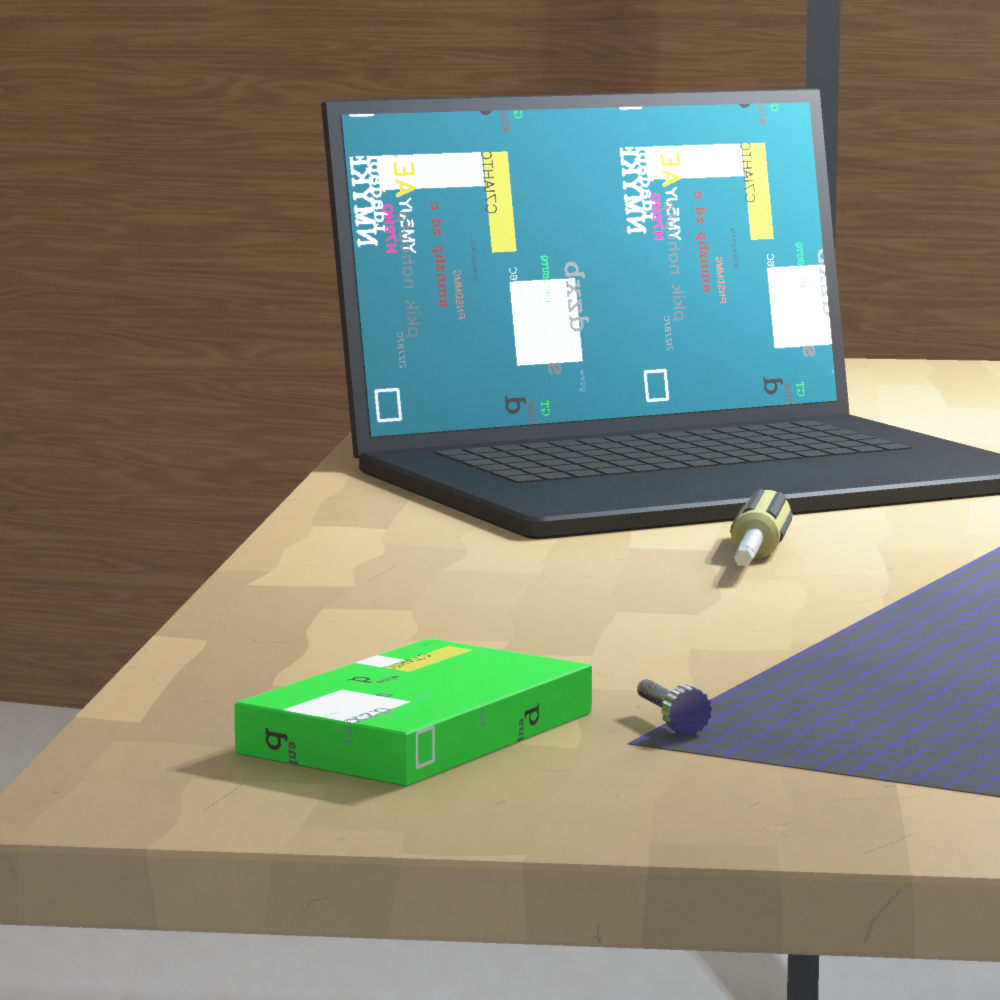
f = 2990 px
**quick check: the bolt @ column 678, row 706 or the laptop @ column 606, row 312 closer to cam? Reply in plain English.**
I'd say the bolt.

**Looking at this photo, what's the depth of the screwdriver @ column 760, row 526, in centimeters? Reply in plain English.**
151 cm, roughly.

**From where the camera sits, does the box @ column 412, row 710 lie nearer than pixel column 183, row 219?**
yes

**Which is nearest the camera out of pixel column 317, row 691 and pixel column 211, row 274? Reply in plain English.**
Pixel column 317, row 691 is closer to the camera.

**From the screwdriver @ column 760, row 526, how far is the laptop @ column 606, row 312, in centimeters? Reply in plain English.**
roughly 36 cm

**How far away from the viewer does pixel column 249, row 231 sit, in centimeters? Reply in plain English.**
414 cm.

